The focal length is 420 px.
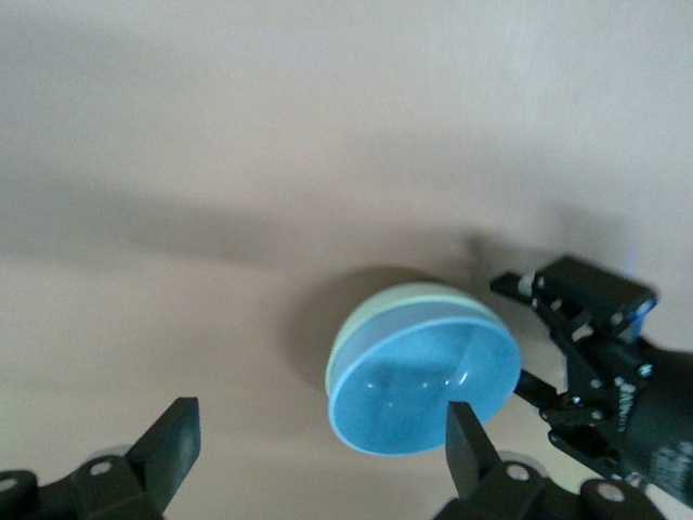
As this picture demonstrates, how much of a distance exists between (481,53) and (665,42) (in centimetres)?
11.5

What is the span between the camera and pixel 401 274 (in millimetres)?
314

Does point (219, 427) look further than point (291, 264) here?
Yes

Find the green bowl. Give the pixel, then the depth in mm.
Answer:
(349, 324), 275 mm

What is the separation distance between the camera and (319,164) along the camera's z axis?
27.2cm

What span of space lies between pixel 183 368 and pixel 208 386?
0.026 metres

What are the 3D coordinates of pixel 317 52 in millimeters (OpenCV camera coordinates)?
(-19, -123, 242)

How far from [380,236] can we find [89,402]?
0.278 metres

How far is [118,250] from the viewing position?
287 millimetres

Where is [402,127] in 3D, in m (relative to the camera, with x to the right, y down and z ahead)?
(0.033, -0.087, 0.266)

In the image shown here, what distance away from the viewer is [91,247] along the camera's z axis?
0.934 feet

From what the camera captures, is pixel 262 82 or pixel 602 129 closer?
pixel 262 82

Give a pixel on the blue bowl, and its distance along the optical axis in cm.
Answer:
(423, 389), 33.0 cm

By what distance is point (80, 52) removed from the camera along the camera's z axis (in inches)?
9.15

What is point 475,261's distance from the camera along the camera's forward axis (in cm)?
31.4

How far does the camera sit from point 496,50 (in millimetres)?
250

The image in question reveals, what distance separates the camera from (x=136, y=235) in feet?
0.930

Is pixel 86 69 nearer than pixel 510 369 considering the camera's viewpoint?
Yes

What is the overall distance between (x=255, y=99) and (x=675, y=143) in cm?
28.2
